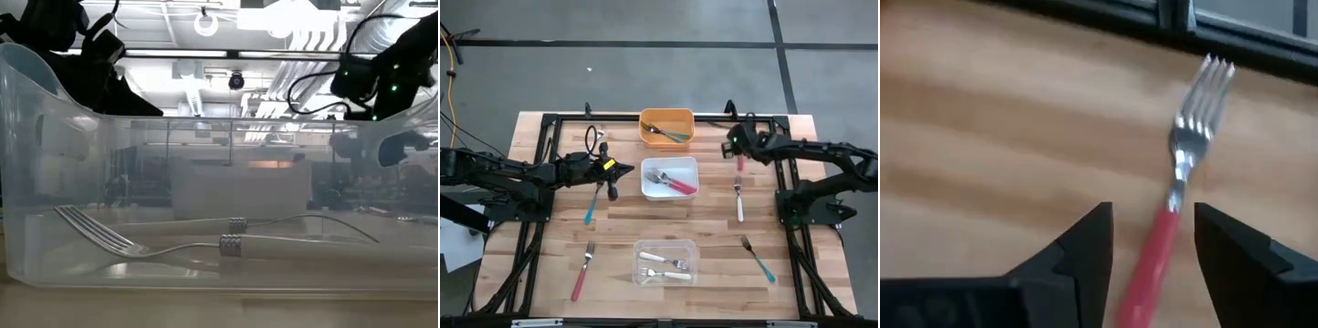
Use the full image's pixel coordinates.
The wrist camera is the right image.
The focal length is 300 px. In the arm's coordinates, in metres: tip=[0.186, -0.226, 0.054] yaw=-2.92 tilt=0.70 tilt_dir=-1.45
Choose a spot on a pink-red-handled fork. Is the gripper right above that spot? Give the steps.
Pink-red-handled fork: at (1161, 242)
Going straight down, the gripper lands at: (1137, 233)
Error right in the picture: about 0.013 m
Error up in the picture: about -0.005 m
Picture right, in the arm's axes = (cos(yaw), sin(yaw)) = (cos(-2.92), sin(-2.92)) = (-0.976, -0.220)
Picture up, in the arm's axes = (-sin(yaw), cos(yaw)) = (0.220, -0.976)
Move = error right * picture right + error up * picture up = 0.013 * (-0.976, -0.220) + (-0.005) * (0.220, -0.976) = (-0.014, 0.002) m
Goal = tip + move = (0.186, -0.226) + (-0.014, 0.002) = (0.172, -0.224) m
Length of the move = sqrt((-0.014)^2 + 0.002^2) = 0.014 m
Lined up (within 0.02 m)? 0.014 < 0.02, so yes
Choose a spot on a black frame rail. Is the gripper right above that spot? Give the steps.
Black frame rail: at (1271, 42)
Going straight down, the gripper lands at: (1137, 233)
Error right in the picture: about 0.094 m
Error up in the picture: about 0.131 m
Picture right, in the arm's axes = (cos(yaw), sin(yaw)) = (cos(-2.92), sin(-2.92)) = (-0.976, -0.220)
Picture up, in the arm's axes = (-sin(yaw), cos(yaw)) = (0.220, -0.976)
Move = error right * picture right + error up * picture up = 0.094 * (-0.976, -0.220) + 0.131 * (0.220, -0.976) = (-0.063, -0.149) m
Goal = tip + move = (0.186, -0.226) + (-0.063, -0.149) = (0.123, -0.375) m
Length of the move = sqrt((-0.063)^2 + (-0.149)^2) = 0.162 m
Lined up (within 0.02 m)? 0.162 >= 0.02, so no
